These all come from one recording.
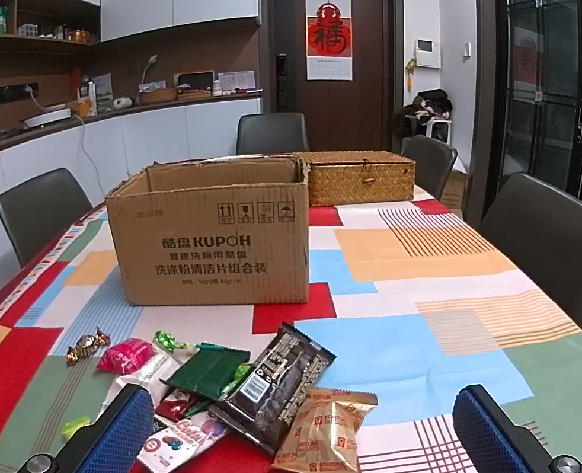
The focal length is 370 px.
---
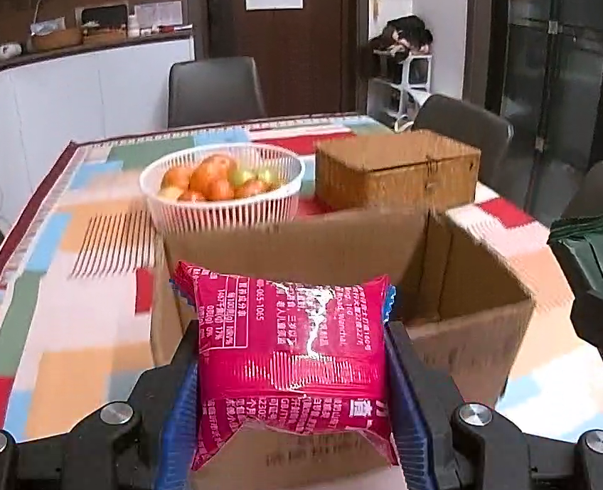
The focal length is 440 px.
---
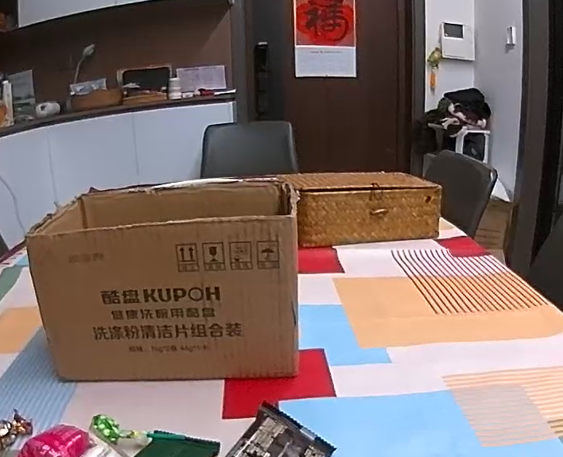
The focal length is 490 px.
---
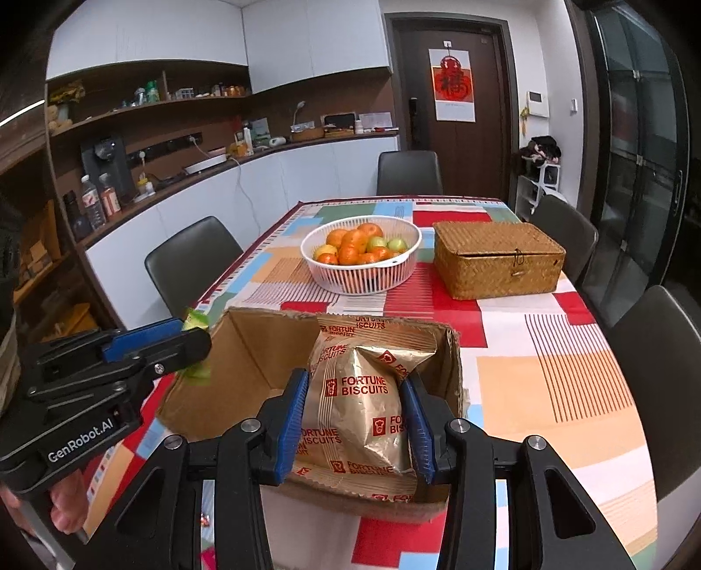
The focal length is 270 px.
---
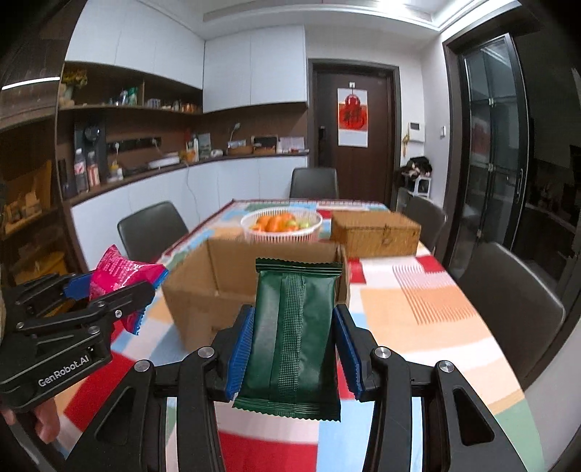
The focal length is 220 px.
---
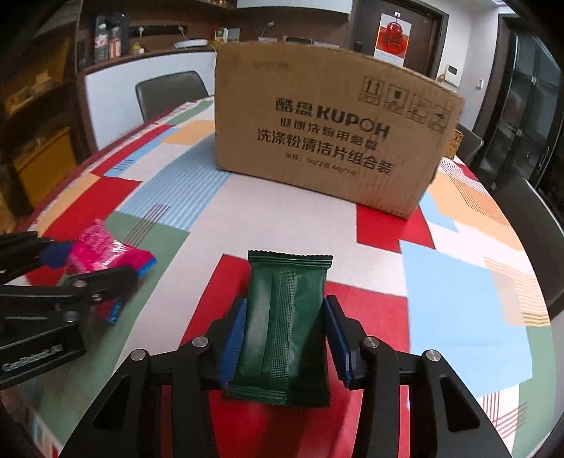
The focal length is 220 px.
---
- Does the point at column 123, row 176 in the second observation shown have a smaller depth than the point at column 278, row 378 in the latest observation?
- No.
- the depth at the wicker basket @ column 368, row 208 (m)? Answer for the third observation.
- 0.776m.
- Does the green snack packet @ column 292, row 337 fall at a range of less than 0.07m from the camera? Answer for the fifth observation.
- No.
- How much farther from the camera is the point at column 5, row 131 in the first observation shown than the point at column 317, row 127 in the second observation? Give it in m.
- 0.267m.
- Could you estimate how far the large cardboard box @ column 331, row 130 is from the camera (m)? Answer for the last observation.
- 0.169m.
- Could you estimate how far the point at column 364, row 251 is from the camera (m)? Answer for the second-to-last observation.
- 0.591m.
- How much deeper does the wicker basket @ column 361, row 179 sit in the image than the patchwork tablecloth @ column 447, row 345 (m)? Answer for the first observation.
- 0.421m.
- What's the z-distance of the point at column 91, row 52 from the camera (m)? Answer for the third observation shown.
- 2.273m.
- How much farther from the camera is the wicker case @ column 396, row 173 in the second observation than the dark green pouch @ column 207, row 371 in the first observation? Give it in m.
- 0.316m.
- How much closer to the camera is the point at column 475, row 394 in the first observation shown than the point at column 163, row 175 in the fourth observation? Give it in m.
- 1.102m.
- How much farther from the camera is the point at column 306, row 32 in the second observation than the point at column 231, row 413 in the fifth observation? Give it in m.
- 2.068m.
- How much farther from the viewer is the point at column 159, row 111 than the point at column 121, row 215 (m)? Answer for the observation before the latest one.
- 0.390m.
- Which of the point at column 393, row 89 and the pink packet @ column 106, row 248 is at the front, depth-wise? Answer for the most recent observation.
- The pink packet @ column 106, row 248.
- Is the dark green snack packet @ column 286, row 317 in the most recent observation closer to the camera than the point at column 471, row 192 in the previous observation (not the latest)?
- Yes.
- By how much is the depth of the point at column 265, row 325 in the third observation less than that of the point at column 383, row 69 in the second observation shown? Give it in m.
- 1.824m.
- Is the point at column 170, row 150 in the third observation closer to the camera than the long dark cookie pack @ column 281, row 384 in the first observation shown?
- No.
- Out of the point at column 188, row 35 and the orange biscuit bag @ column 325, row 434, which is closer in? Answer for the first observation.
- The orange biscuit bag @ column 325, row 434.
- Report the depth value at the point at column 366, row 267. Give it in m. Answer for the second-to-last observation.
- 0.561m.
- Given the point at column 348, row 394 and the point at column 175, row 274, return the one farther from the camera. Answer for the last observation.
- The point at column 175, row 274.
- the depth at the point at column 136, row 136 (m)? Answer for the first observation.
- 2.097m.
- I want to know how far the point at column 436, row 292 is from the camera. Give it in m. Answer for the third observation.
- 0.592m.
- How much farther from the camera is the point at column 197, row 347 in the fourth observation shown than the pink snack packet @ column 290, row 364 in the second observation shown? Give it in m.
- 0.029m.
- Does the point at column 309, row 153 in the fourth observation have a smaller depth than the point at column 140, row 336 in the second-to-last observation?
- No.
